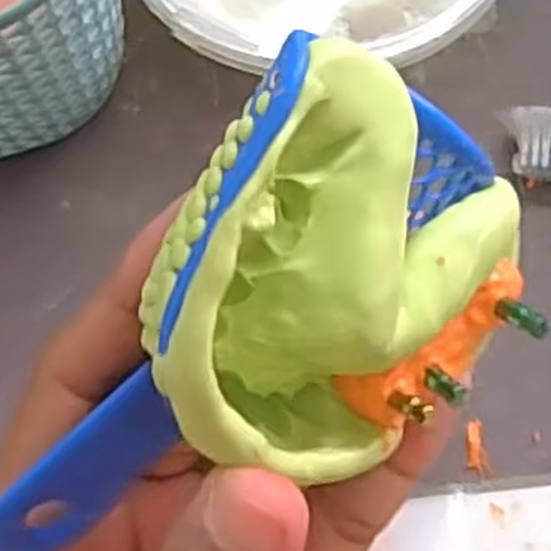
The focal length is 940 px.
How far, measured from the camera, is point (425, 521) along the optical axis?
23.7 cm

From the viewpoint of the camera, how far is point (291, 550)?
14.8 cm

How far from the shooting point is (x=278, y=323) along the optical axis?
146 millimetres

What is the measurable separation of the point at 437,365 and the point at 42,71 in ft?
0.344

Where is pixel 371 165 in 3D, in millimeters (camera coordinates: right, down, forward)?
(14, -16, 137)

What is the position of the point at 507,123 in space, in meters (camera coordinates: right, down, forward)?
(0.062, -0.040, 0.247)

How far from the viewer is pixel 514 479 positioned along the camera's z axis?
232mm

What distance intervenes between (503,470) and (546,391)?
22mm

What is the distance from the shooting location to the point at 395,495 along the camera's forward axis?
0.184m

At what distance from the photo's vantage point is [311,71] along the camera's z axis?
0.131 m

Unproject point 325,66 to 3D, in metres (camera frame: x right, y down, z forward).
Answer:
(0.007, -0.030, 0.131)

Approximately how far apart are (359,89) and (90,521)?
96 mm

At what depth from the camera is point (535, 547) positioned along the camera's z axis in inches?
9.24

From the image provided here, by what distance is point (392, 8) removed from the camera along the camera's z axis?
0.222 metres

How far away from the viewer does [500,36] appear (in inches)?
10.23
